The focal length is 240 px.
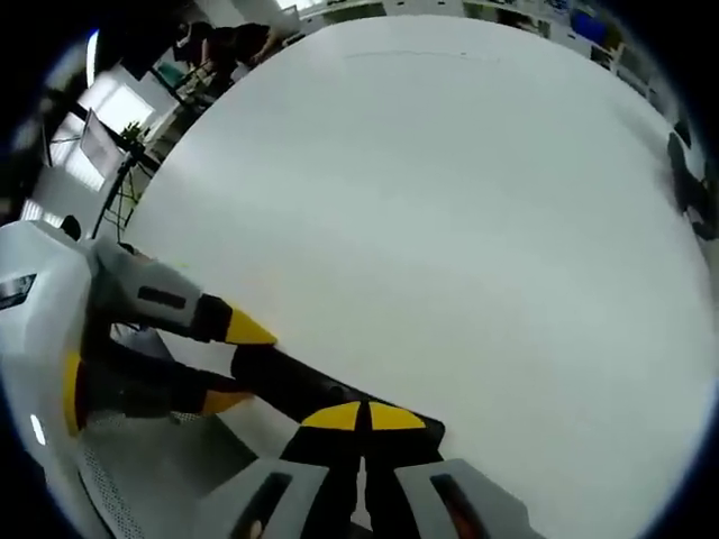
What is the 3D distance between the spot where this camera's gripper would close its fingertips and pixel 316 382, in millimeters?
45

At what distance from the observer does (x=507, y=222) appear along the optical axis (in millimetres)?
144

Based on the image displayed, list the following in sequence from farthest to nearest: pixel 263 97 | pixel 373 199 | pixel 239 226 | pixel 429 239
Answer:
pixel 263 97 → pixel 239 226 → pixel 373 199 → pixel 429 239

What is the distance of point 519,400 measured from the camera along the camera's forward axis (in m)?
0.11

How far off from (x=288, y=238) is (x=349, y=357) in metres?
0.11

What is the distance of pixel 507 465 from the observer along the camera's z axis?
0.333 feet

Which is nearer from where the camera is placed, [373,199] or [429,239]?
[429,239]

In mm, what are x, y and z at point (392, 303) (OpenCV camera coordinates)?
(20, 9, 154)

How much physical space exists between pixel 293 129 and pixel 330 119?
0.05 m

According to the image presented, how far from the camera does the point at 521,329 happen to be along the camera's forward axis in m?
0.12

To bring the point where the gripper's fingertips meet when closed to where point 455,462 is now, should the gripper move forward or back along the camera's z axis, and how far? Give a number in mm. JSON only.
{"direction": "back", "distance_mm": 73}

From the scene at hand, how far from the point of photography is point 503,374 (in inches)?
4.79

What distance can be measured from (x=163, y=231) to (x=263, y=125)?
24.0cm

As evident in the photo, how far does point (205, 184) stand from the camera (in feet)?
0.90

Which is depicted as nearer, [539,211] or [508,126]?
[539,211]

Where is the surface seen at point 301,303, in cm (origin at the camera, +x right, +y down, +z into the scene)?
(-4.4, 1.1, 17.2)

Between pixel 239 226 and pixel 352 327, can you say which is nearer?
pixel 352 327

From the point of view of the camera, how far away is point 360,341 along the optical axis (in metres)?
0.15

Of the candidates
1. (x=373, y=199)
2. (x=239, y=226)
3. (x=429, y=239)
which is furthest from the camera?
(x=239, y=226)

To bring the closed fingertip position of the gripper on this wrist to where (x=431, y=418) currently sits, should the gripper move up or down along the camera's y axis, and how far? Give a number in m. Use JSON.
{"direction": "down", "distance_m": 0.023}

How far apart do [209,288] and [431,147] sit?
0.25 meters

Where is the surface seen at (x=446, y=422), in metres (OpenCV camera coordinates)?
(0.053, 0.083, 0.124)

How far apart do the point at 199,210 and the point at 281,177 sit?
0.14 m

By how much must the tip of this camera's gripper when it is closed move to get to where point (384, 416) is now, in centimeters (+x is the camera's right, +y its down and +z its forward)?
(-0.1, -0.1, -3.6)

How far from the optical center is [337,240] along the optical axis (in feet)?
0.58

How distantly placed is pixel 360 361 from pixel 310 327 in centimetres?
4.3

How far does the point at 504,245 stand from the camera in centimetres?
14.1
